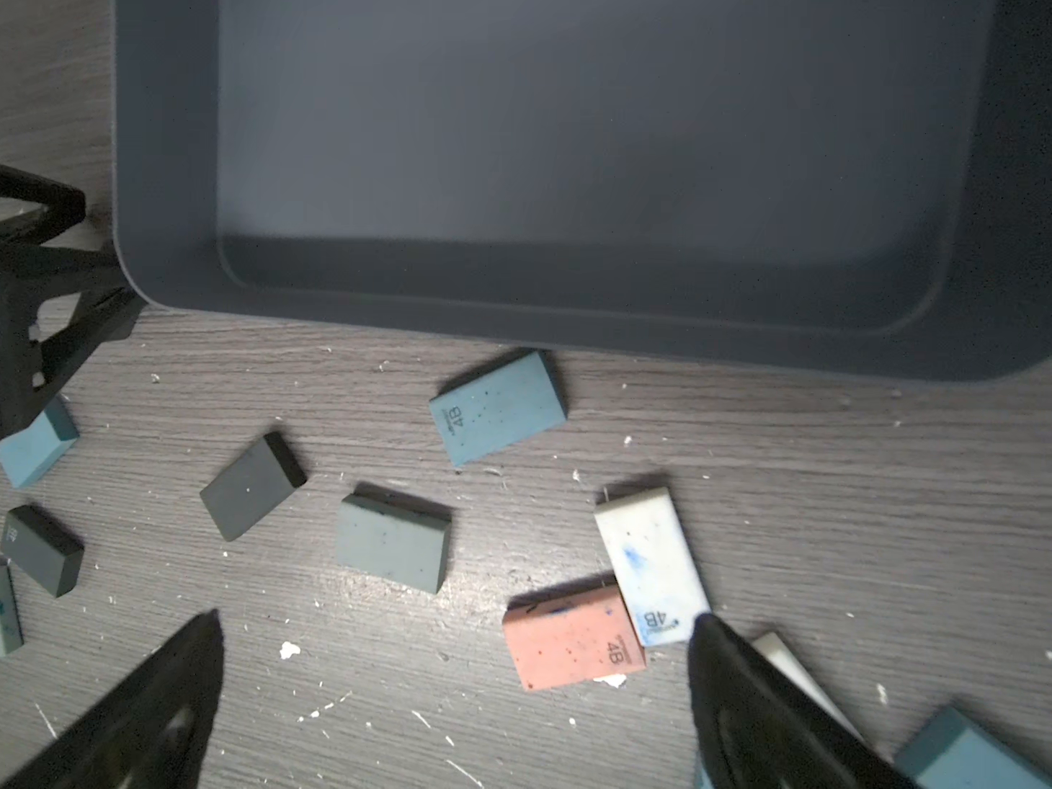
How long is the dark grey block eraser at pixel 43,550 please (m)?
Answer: Maybe 0.048 m.
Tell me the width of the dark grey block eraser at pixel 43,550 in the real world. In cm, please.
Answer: roughly 2.9 cm
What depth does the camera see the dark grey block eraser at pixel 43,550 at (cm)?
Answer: Close to 24.8 cm.
